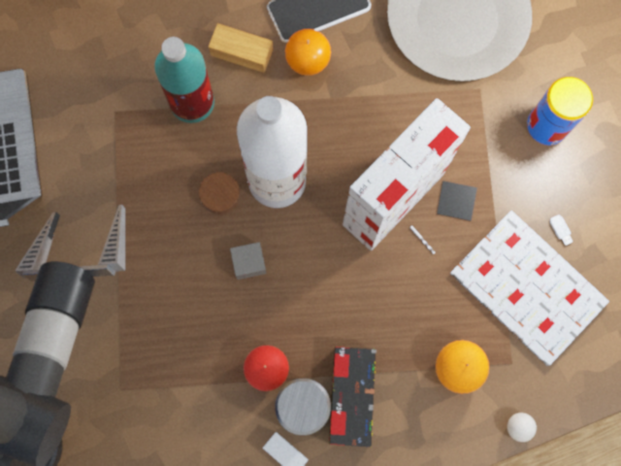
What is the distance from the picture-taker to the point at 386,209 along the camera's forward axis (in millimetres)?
1103

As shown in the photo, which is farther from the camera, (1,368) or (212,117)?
(212,117)

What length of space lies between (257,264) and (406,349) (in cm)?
25.1

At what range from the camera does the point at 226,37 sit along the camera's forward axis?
1354 millimetres

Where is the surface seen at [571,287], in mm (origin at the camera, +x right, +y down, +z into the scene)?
(387, 81, 1296)

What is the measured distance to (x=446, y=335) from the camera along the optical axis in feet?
4.23

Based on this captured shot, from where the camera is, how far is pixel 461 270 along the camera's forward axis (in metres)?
1.30

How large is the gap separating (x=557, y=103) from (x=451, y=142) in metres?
0.22

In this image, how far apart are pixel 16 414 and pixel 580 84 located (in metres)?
0.86

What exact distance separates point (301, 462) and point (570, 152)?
62.1cm

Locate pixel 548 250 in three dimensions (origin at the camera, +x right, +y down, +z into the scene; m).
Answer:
(0.356, 0.027, 1.308)

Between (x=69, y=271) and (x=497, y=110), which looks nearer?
(x=69, y=271)

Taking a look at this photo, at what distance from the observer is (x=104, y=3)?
1400 millimetres

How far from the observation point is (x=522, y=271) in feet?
4.27

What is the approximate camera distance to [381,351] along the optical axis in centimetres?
128.4

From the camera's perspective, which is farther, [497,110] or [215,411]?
[497,110]

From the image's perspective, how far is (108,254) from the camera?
3.458 ft
